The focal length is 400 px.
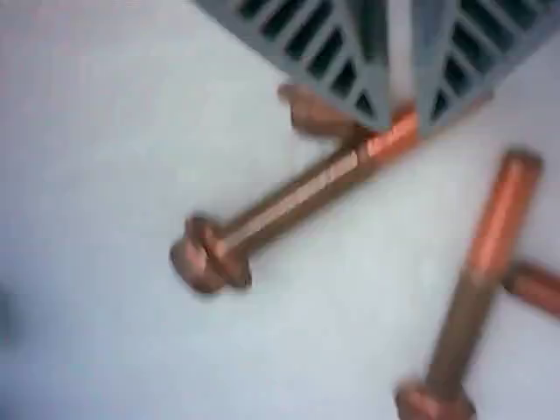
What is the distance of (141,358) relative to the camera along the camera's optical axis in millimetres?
167

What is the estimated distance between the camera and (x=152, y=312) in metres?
0.175

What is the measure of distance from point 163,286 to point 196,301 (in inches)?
0.65

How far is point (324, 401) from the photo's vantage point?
0.163m

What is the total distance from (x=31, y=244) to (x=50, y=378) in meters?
0.061

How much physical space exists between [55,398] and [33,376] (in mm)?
14

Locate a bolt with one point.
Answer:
[297, 192]

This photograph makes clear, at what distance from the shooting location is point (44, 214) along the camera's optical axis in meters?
0.191

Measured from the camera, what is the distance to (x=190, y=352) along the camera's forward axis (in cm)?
16.9

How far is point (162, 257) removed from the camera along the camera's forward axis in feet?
0.607

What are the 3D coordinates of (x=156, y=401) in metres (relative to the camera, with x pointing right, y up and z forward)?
(-0.046, -0.079, 0.161)

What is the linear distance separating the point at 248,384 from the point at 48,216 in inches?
4.77

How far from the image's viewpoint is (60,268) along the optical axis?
7.15 inches

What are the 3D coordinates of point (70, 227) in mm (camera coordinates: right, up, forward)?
(-95, -10, 189)

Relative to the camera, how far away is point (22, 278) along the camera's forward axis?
17.9 centimetres
